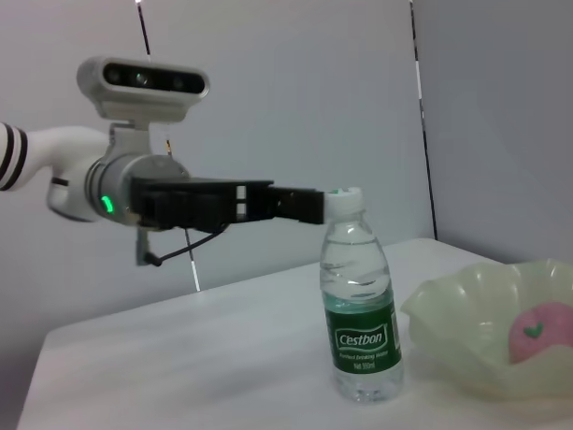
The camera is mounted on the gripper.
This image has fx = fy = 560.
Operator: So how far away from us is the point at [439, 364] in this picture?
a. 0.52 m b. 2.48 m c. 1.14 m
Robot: a. 0.52 m
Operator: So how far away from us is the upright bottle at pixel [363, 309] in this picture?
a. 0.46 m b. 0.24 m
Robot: a. 0.46 m
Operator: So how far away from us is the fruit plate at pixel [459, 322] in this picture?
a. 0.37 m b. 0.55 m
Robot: b. 0.55 m
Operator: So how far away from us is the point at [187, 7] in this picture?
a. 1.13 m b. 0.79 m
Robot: b. 0.79 m
